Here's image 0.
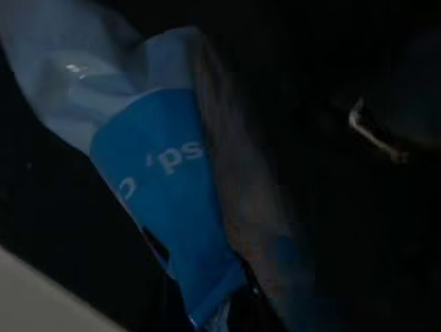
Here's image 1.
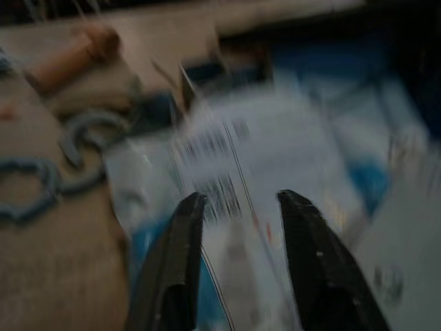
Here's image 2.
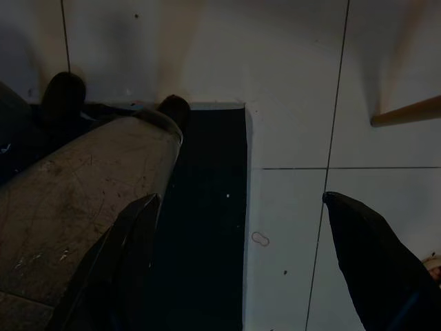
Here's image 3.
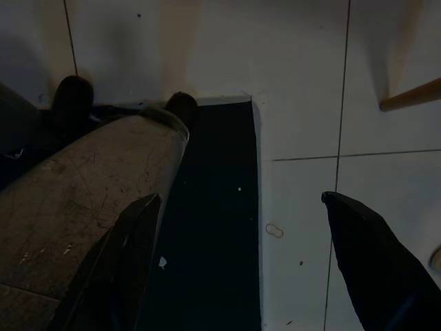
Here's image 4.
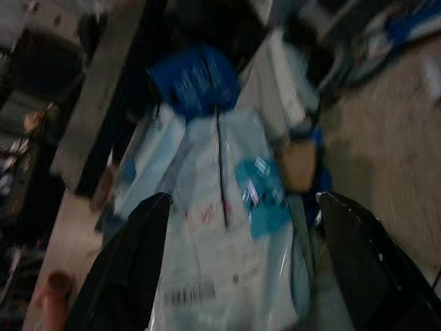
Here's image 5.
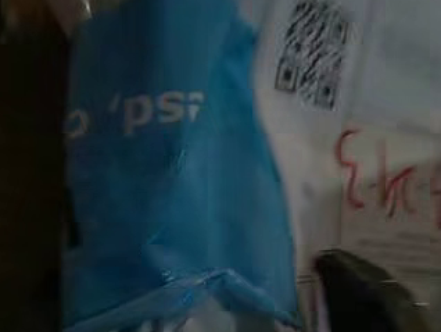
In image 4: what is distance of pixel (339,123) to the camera 8.4in
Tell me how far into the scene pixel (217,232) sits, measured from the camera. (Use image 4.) 7.8in
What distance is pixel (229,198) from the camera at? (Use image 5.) 3.6in
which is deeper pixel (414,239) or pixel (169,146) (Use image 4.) Pixel (169,146)
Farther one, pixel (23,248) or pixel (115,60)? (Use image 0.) Pixel (23,248)
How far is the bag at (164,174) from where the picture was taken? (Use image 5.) 3.2in
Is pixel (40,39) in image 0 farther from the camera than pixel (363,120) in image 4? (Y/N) N
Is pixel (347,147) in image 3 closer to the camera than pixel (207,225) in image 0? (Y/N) N
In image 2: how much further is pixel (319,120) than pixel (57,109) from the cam 4.1in
